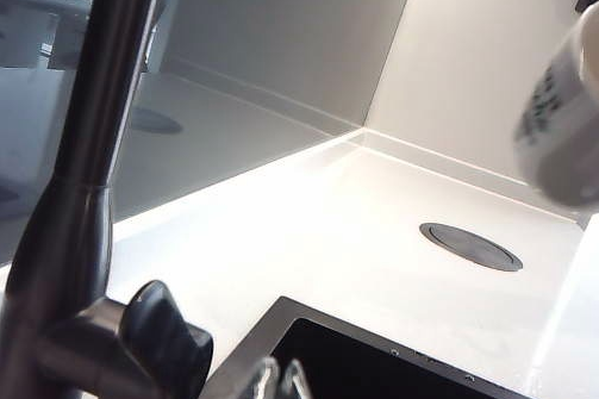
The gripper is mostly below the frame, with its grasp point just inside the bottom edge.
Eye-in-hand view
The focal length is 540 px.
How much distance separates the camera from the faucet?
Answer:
9.0 inches
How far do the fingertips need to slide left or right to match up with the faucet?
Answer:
Left 4.1 inches
